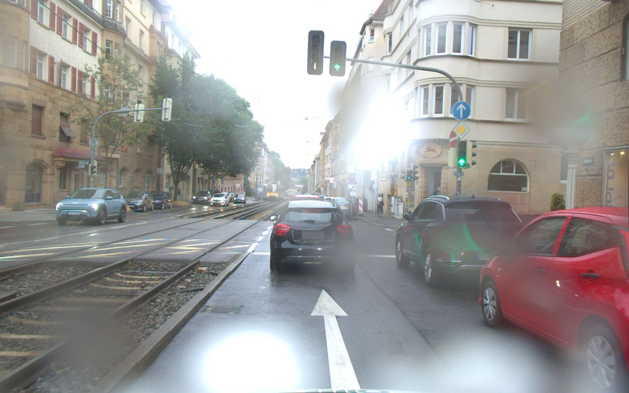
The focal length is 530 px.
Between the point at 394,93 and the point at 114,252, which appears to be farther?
the point at 394,93

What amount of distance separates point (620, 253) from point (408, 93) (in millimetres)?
31724

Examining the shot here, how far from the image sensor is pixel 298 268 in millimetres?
10412

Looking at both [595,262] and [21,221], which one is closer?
[595,262]

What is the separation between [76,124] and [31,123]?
20.5 ft

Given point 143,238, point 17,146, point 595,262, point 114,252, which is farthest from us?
point 17,146

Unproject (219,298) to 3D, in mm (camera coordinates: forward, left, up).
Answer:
(8006, 1511, -1516)

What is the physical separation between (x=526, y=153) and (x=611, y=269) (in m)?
26.9

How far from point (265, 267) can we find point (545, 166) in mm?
23661

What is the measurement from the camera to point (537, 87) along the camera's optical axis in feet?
96.6

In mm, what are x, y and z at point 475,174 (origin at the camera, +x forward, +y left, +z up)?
(29317, -8613, 1019)

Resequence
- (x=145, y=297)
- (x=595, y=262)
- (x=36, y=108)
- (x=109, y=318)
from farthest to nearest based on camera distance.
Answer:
(x=36, y=108) → (x=145, y=297) → (x=109, y=318) → (x=595, y=262)

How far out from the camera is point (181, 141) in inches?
1988

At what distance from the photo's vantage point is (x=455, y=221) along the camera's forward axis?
8948mm

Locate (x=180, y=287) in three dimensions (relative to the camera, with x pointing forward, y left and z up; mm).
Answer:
(9171, 2420, -1562)

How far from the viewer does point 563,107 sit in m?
14.2

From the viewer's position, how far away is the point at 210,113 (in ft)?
171

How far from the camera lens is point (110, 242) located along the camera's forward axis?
49.9ft

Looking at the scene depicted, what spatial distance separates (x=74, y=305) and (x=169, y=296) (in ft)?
4.55

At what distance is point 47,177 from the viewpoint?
33720mm

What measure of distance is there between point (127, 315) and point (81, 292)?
2.11 metres

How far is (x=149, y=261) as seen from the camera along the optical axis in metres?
11.6

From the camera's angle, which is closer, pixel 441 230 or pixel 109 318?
pixel 109 318
